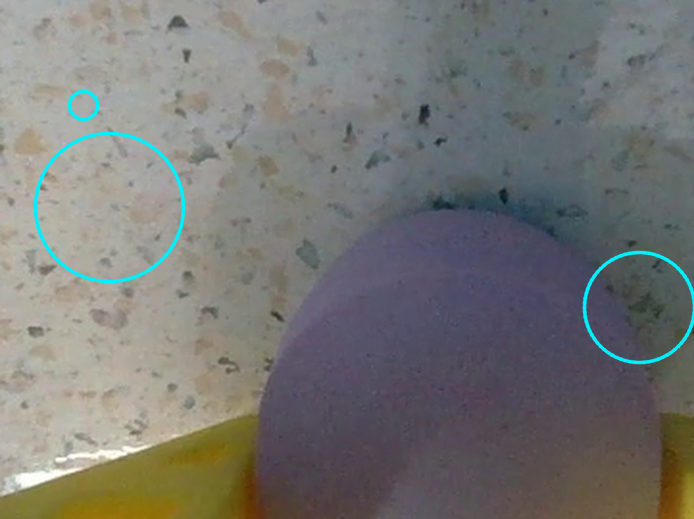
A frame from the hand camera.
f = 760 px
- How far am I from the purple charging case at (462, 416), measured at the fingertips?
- 1.0 inches
